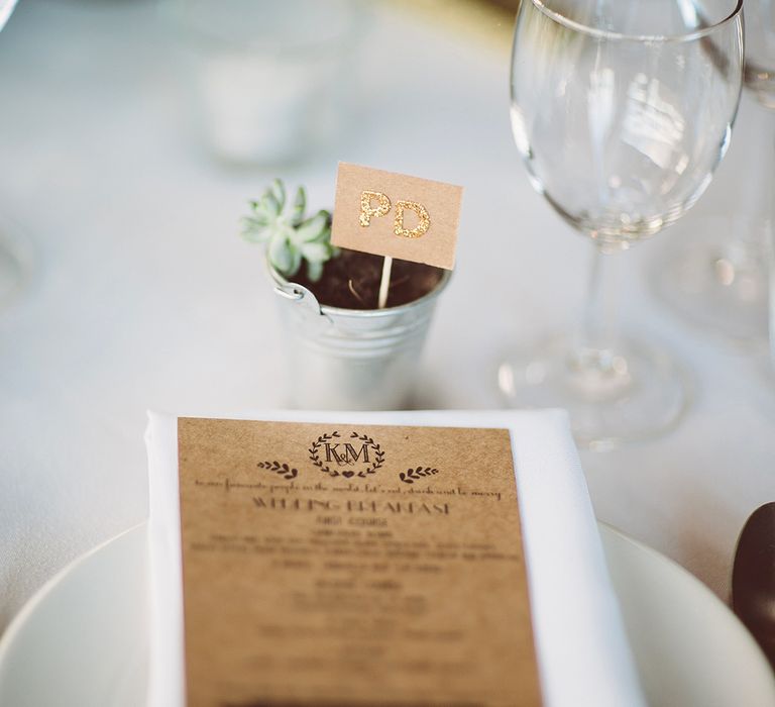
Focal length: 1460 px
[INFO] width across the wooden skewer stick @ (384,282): 0.3 centimeters.
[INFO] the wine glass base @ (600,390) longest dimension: 7.4 centimeters.
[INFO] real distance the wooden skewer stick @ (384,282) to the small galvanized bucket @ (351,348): 2.6 centimeters.
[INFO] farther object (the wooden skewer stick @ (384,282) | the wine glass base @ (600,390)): The wine glass base.
